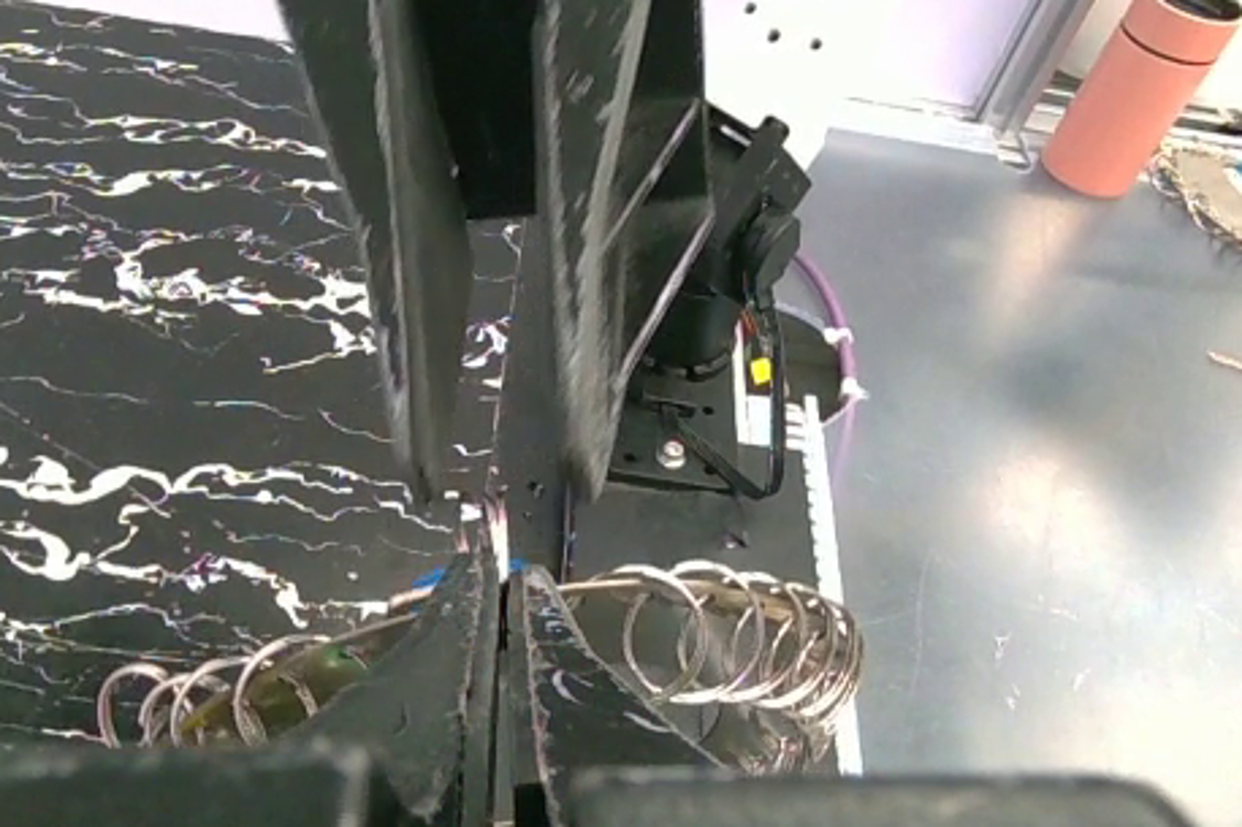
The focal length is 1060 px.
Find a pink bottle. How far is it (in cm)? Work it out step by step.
Location: (1180, 23)
Opposite edges: (1098, 57), (1182, 113)
Apparent size = √((1182 − 1098)² + (113 − 57)²) = 101 px
Real size ≈ 6.5 cm
Depth = focal length × real size / apparent size = 1060 × 6.5 / 101 = 68.2 cm
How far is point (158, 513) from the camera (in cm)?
47.7
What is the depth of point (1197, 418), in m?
0.61
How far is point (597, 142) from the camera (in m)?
0.16
